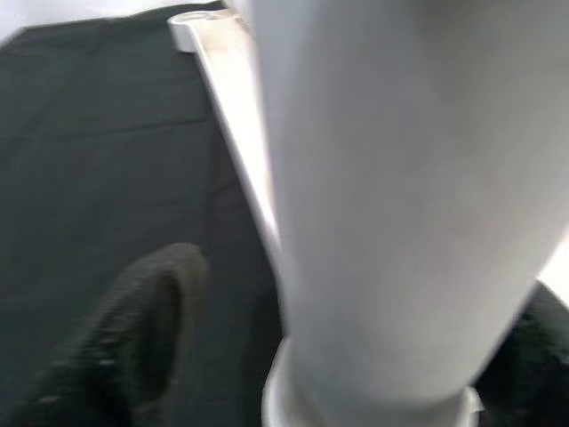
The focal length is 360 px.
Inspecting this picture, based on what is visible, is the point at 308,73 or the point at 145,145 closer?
the point at 308,73

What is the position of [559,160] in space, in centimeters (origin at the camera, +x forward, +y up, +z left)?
(4.3, 0.6, -3.3)

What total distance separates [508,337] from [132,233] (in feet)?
0.673

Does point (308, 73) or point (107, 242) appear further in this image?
point (107, 242)

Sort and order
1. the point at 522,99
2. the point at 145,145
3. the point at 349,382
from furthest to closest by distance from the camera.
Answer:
the point at 145,145 → the point at 349,382 → the point at 522,99

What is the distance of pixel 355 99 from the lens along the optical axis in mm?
43

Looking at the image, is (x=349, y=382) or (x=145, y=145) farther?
(x=145, y=145)

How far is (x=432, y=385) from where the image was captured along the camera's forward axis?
60 millimetres

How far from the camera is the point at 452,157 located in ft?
0.138

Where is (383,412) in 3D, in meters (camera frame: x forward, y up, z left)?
(0.063, -0.035, -0.017)

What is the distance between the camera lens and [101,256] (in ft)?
0.678

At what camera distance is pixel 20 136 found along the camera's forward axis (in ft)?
0.989

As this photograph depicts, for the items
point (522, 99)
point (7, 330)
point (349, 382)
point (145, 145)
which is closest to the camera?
point (522, 99)

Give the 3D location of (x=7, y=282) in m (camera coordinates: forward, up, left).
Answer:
(0.194, -0.039, 0.151)

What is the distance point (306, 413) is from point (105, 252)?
17.5 cm

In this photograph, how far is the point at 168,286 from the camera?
0.075 meters

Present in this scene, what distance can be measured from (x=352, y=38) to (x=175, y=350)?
67mm

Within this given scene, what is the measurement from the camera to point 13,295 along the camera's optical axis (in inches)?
7.40

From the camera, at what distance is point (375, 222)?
1.89 inches

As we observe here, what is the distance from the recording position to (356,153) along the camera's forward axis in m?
0.045
